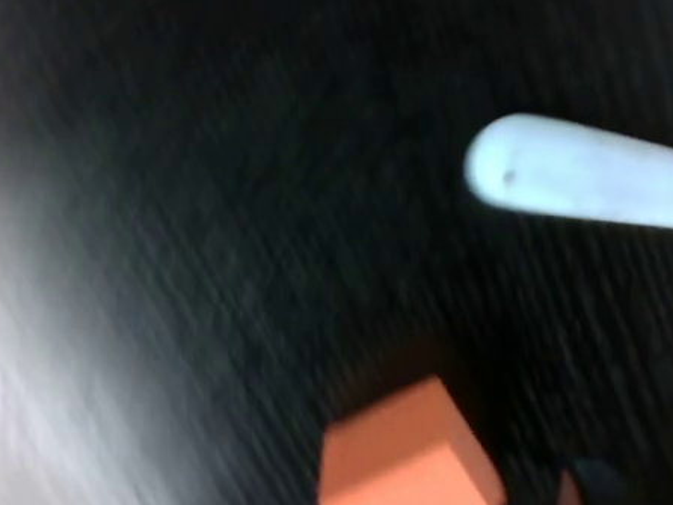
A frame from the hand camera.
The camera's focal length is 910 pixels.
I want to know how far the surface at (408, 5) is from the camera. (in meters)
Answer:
0.227
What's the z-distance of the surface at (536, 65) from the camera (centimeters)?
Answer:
23.1
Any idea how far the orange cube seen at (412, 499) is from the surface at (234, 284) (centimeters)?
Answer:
7.5
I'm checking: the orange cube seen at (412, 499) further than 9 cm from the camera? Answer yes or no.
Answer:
Yes.
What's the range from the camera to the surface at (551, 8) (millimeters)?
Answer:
227
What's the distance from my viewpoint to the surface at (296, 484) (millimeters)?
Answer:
267
